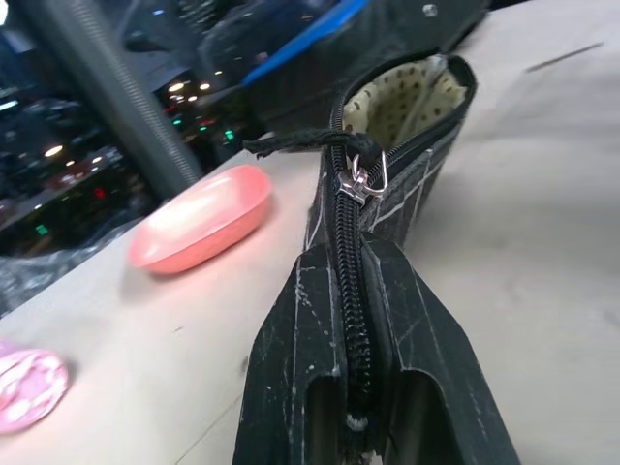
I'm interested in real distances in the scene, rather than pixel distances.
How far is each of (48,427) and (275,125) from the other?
325 millimetres

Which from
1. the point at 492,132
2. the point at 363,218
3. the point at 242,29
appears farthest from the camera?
the point at 242,29

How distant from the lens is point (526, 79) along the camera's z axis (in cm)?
36.7

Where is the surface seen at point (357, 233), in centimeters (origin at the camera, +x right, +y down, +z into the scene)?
(1.1, -0.1, 8.4)

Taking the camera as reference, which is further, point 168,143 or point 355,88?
point 168,143

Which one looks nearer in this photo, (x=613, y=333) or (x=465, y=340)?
(x=465, y=340)

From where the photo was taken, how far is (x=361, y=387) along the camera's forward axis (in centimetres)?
6.3

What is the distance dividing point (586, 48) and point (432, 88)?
308 mm

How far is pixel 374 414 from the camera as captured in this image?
0.064 meters

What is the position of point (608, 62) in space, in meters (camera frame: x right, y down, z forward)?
(0.260, -0.152, 0.322)

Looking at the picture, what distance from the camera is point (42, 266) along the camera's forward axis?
79.9 centimetres

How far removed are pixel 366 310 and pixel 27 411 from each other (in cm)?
27.0

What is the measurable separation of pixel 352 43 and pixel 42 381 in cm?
34.6

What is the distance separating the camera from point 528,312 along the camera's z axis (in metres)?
0.165

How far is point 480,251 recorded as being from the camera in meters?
0.205

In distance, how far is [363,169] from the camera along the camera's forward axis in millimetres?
101

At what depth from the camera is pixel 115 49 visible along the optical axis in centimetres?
55.4

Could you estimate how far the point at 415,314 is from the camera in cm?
6.4

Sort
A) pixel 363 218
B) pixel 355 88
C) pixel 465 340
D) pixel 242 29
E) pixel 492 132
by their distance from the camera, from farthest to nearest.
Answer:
pixel 242 29, pixel 492 132, pixel 355 88, pixel 363 218, pixel 465 340

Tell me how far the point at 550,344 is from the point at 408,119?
11.4cm

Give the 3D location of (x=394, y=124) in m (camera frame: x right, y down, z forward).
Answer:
(0.042, -0.054, 0.181)

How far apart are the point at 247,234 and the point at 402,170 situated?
9.57 inches
